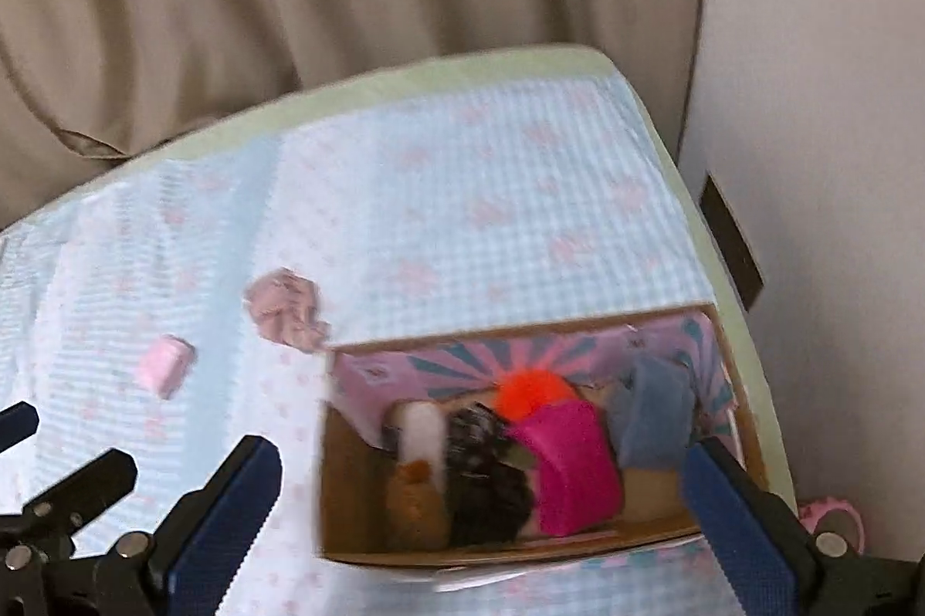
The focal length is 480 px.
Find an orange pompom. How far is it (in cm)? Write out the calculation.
Pixel: (532, 390)
Endpoints: (494, 406), (563, 377)
Size in the image = sqrt((563 - 494)^2 + (406 - 377)^2) = 75 px
Physical size ≈ 5.8 cm
Depth = focal length * physical size / size in the image = 480 * 5.8 / 75 = 37.1 cm
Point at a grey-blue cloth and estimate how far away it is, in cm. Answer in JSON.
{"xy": [652, 414], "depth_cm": 31.7}
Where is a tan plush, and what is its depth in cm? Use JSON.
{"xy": [416, 502], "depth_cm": 32.1}
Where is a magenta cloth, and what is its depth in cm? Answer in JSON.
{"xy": [570, 468], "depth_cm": 30.2}
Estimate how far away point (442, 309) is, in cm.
46.5
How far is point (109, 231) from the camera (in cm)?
65.3
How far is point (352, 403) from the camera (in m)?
0.362
